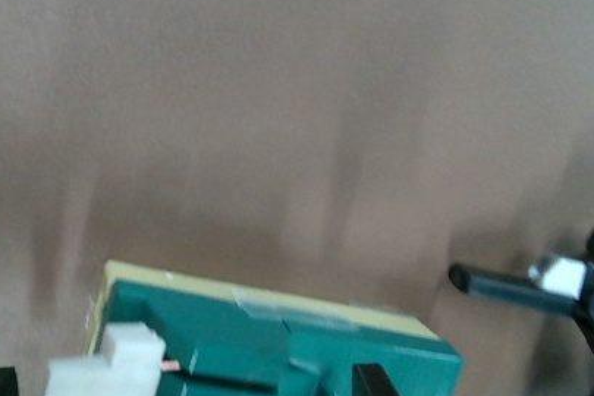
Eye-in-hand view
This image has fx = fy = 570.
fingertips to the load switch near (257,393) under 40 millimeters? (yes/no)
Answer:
yes
